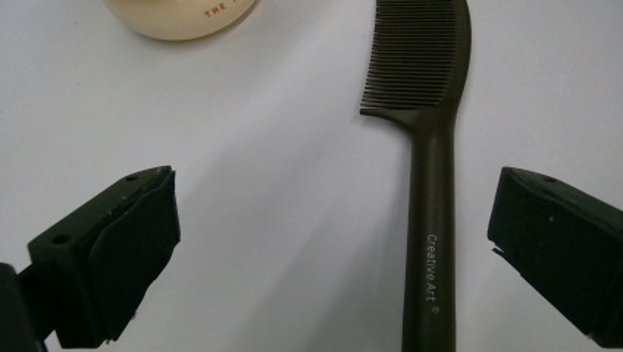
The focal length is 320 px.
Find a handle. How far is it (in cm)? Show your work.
Location: (429, 319)
Endpoints: (409, 233), (453, 233)
Span in pixels = 453 - 409 = 44 px
True span ≈ 1.7 cm
Depth = focal length × true span / span in pixels = 320 × 1.7 / 44 = 12.4 cm
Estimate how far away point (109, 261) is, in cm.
6.3
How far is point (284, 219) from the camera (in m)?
0.150
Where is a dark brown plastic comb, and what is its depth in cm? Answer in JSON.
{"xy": [422, 27], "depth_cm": 17.5}
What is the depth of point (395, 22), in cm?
17.8
